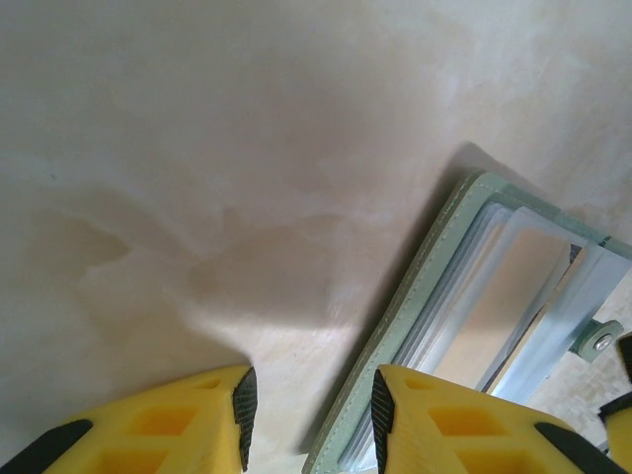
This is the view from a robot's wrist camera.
> What's the distance from my viewpoint to the point at (422,349), in cm? No need to be exact.
12
> what is distance of the point at (442,412) to the camera
Use cm. No need to be exact.
7
> What is the distance between the camera and the point at (497,98), in cm? No need to be exact.
9
> Quick one: depth of the point at (481,336), in cm? No need to be exact.
14
> Work out which of the point at (577,152) and the point at (348,293) is closer to the camera.
point at (348,293)
> What's the camera's distance to the point at (349,406), in cm? No need to be exact.
11
